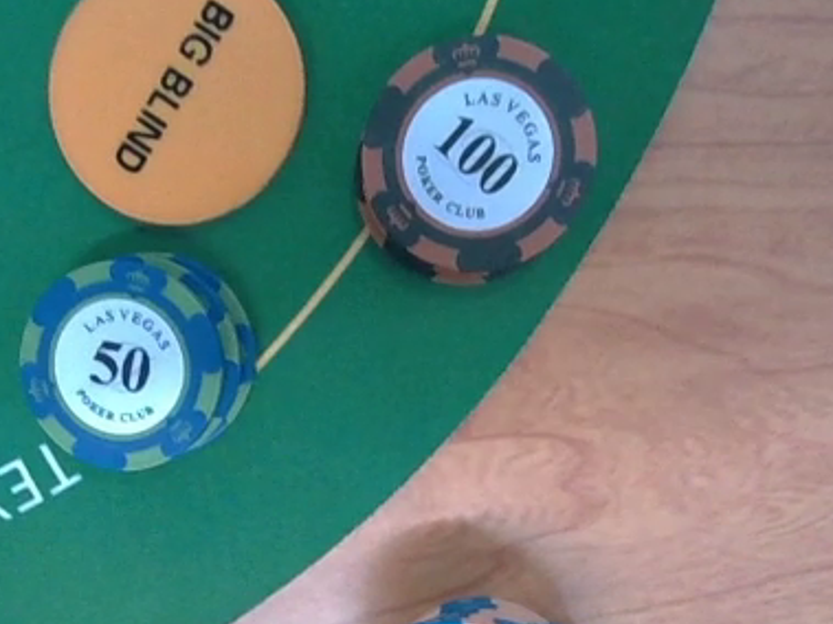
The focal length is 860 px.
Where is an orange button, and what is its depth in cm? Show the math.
Position in the image: (179, 88)
Edges: (51, 88), (304, 88)
Size in pixels = 304 − 51 = 253 px
Actual size ≈ 4.9 cm
Depth = focal length × actual size / size in pixels = 860 × 4.9 / 253 = 16.7 cm
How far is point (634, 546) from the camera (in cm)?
16.7
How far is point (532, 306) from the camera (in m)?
0.161
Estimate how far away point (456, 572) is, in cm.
17.2
